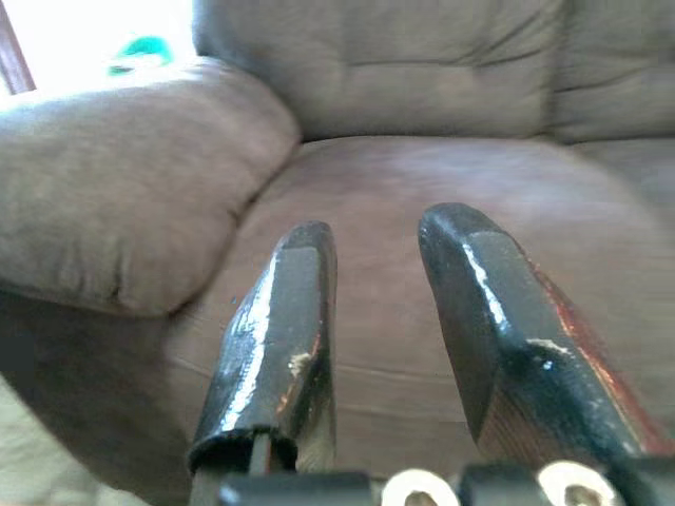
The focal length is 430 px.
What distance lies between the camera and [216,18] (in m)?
0.724

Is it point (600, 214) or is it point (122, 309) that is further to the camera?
point (600, 214)

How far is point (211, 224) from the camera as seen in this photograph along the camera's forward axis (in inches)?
15.89

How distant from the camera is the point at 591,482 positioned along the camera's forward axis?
5.4 cm

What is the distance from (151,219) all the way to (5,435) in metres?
0.726

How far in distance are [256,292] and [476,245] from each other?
0.122 feet

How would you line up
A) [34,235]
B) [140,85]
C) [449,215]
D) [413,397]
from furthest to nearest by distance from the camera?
1. [140,85]
2. [413,397]
3. [34,235]
4. [449,215]

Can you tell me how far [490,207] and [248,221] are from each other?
25.8 centimetres

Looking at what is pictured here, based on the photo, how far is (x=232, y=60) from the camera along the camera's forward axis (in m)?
0.741

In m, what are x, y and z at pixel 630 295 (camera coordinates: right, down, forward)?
(0.252, 0.045, 0.361)

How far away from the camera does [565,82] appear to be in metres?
0.801

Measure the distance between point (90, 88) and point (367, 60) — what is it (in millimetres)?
449

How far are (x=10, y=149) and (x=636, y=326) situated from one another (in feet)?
1.694

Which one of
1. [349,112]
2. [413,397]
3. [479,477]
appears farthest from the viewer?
[349,112]

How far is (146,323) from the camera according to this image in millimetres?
373

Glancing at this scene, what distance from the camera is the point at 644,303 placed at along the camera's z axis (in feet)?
1.174

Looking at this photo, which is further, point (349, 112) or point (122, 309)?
point (349, 112)

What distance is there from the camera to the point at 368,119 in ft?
2.494

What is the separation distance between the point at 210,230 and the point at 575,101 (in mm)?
753

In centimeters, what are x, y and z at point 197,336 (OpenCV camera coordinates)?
(-12.1, 8.1, 36.9)

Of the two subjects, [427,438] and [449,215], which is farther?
[427,438]

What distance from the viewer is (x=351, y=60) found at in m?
0.732

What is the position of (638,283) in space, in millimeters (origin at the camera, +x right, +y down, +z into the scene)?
(266, 35, 370)
